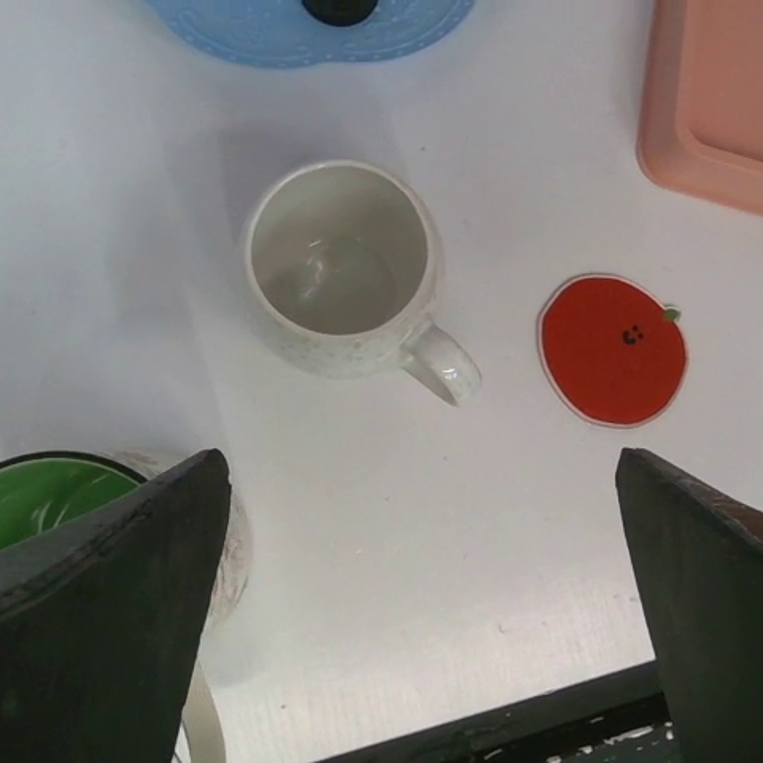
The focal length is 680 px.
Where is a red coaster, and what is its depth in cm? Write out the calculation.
Position in the image: (612, 342)
Edges: (545, 307), (674, 395)
Size in the image = sqrt((674 - 545)^2 + (395 - 307)^2) = 156 px
Real size ≈ 8.8 cm
Distance = focal length * real size / size in the image = 680 * 8.8 / 156 = 38.4 cm
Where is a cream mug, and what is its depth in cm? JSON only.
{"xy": [340, 234], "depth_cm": 34.2}
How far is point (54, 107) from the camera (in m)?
0.357
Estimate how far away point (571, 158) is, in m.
0.388
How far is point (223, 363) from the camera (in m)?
0.357
